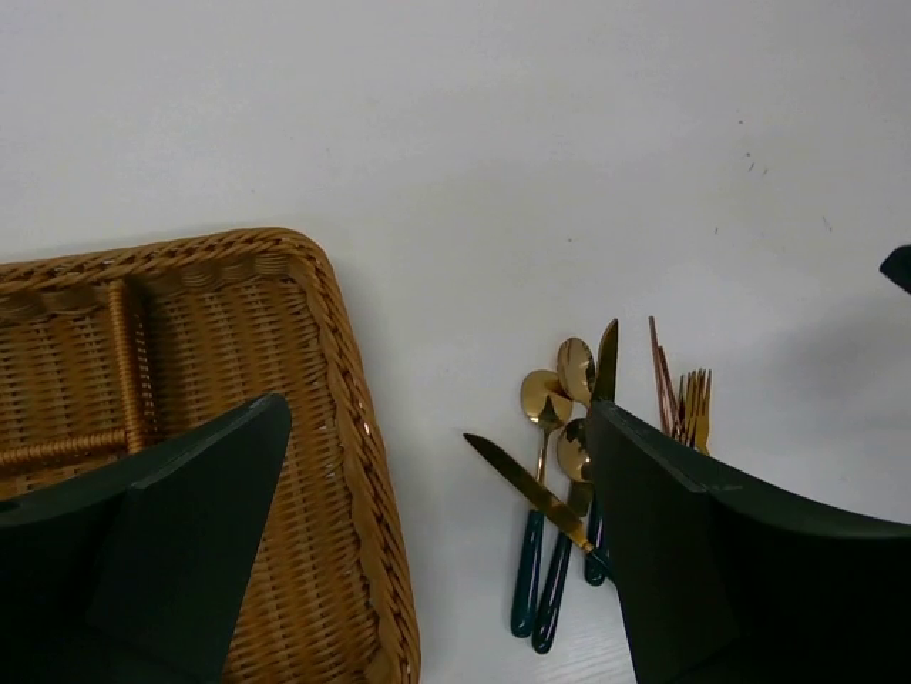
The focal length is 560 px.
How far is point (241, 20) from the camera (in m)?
0.431
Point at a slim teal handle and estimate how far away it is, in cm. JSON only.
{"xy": [595, 576], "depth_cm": 38.4}
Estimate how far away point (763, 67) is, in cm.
52.9
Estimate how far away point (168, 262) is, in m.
0.323
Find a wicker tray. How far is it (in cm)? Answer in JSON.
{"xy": [131, 345], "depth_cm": 31.2}
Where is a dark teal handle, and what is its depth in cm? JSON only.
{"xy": [530, 562], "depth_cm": 37.4}
